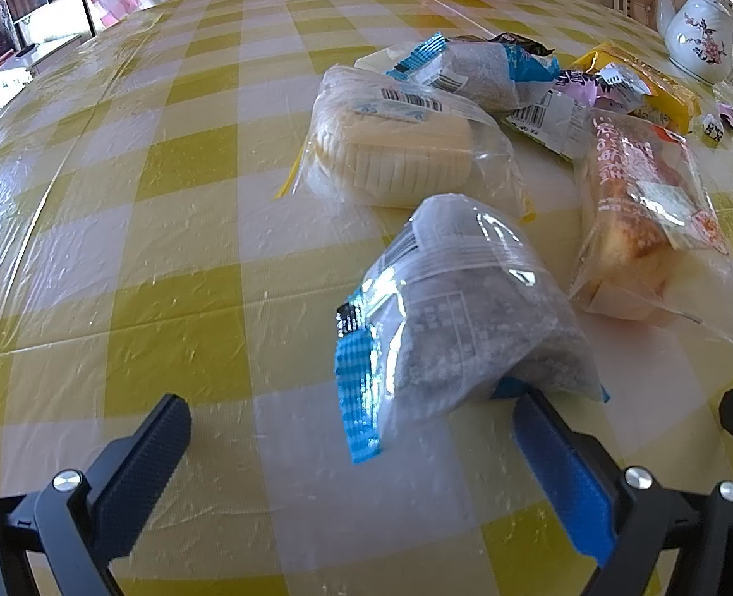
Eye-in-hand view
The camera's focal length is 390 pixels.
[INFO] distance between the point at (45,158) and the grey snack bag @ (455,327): 30.5 cm
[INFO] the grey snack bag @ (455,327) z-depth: 9.1 cm
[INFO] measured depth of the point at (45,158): 20.3 cm
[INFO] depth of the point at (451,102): 15.0 cm
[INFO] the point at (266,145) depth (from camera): 19.3 cm
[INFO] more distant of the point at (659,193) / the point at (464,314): The point at (659,193)
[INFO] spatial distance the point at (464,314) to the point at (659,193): 10.2 cm
